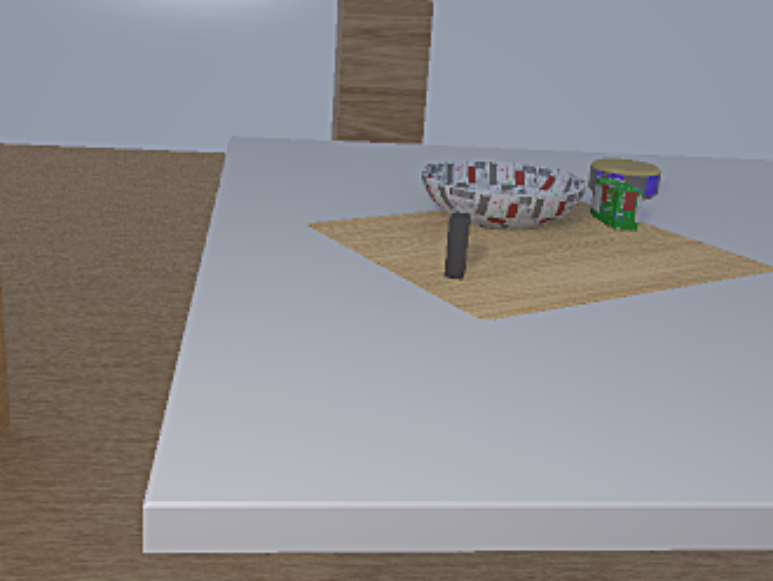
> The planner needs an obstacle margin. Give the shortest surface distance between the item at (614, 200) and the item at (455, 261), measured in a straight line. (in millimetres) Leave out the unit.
242
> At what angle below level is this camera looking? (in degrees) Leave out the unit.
19
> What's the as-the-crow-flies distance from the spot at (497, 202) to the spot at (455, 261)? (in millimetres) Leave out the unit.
145
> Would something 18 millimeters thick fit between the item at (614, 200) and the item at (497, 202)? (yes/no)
Yes
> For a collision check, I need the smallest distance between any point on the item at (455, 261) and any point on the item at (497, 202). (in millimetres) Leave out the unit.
112
